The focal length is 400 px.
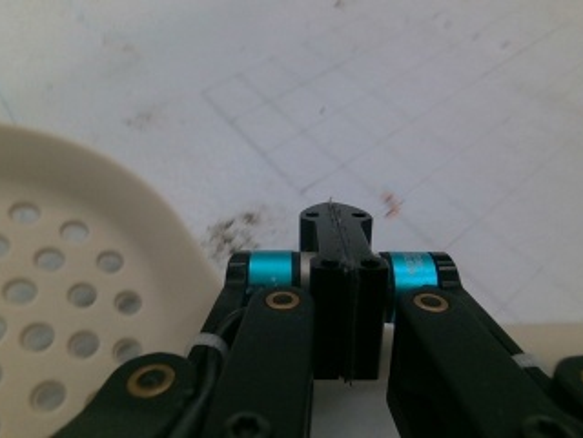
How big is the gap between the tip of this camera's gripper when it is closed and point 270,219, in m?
0.030

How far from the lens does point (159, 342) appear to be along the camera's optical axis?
0.093 metres

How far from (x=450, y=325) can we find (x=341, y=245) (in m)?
0.026

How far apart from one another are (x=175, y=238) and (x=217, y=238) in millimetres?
32

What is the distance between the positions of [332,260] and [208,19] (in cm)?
18.3

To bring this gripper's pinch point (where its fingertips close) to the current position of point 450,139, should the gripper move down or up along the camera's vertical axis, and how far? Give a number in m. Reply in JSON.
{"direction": "up", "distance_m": 0.039}

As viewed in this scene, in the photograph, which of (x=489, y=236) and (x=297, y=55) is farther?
(x=297, y=55)

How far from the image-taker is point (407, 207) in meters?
0.138

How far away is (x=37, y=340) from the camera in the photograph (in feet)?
0.303

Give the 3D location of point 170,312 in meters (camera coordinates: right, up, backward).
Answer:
(-0.029, -0.023, -0.096)

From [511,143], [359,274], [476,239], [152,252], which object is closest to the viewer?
[359,274]

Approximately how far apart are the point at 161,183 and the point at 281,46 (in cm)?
9.6

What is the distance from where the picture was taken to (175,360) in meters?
0.057

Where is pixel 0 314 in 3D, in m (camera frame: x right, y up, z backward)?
(-0.068, -0.022, -0.092)

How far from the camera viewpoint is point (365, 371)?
0.247 ft

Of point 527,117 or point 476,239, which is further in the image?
point 527,117

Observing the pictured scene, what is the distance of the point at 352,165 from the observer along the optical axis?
150 millimetres

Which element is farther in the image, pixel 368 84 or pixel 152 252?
pixel 368 84

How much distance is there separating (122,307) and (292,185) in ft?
0.236

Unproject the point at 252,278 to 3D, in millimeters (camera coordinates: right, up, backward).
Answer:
(-8, -12, -80)

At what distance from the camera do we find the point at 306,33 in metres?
0.200

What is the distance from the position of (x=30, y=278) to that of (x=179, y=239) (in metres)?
0.036

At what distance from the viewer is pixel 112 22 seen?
0.689 feet

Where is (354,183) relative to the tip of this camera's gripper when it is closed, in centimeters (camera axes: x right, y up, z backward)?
(1.3, 2.0, -3.1)

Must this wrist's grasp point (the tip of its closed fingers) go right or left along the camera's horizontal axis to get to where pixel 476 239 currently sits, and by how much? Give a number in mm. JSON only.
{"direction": "right", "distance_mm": 51}

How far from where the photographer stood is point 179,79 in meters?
0.181

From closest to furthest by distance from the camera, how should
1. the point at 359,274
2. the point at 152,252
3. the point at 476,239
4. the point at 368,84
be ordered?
the point at 359,274
the point at 152,252
the point at 476,239
the point at 368,84
